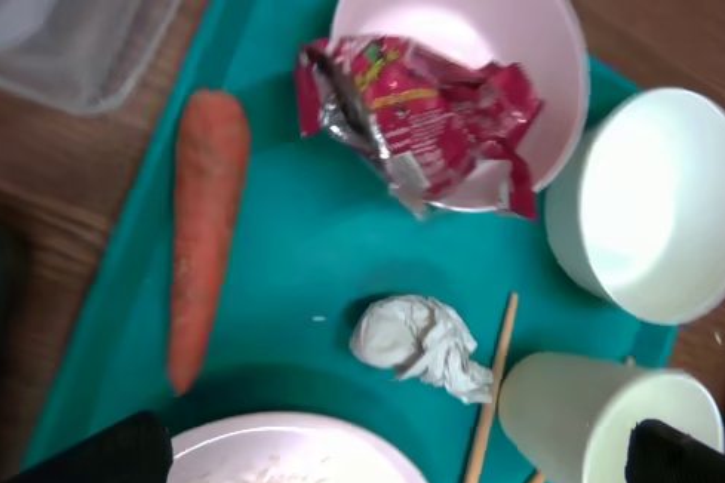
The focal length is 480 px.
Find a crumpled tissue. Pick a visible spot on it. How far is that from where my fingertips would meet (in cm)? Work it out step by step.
Where the fingertips would meet: pixel (397, 439), depth ≈ 9.5 cm
Crumpled tissue: pixel (421, 340), depth ≈ 22.3 cm
Forward = object depth − fingertip depth = 22.3 − 9.5 = 12.8 cm
Right of the fingertips ≈ 1.0 cm
Down from the fingertips ≈ -0.1 cm
Total distance = √(forward² + right² + down²) = √(12.8² + 1.0² + (-0.1)²) = 12.8 cm
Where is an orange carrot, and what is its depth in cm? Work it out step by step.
Location: (206, 236)
Opposite edges: (204, 355), (214, 90)
Apparent size = √((214 − 204)² + (355 − 90)²) = 265 px
Physical size ≈ 11.1 cm
Depth = focal length × physical size ÷ apparent size = 480 × 11.1 ÷ 265 = 20.1 cm
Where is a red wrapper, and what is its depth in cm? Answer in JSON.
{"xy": [421, 110], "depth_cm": 19.2}
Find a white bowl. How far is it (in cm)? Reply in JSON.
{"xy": [555, 60], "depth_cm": 21.5}
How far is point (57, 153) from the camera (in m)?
0.202
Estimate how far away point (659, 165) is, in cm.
27.7
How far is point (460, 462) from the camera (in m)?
0.264
